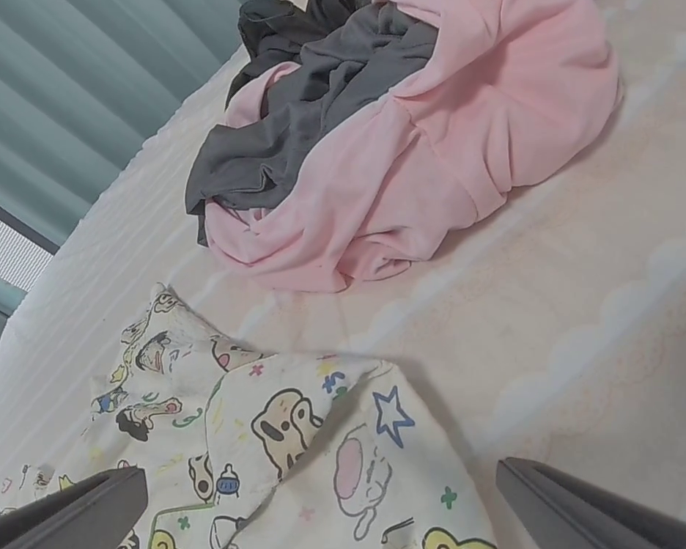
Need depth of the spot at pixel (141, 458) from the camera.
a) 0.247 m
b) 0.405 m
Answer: a) 0.247 m
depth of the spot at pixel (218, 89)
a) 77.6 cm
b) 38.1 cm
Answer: a) 77.6 cm
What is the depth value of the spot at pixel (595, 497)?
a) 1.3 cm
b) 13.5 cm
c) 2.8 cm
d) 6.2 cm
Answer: d) 6.2 cm
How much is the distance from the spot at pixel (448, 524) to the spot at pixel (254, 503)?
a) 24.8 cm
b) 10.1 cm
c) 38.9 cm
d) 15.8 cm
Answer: b) 10.1 cm
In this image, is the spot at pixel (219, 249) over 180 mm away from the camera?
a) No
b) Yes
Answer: b) Yes
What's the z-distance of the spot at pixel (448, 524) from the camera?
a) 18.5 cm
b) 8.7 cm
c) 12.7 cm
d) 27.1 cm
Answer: c) 12.7 cm
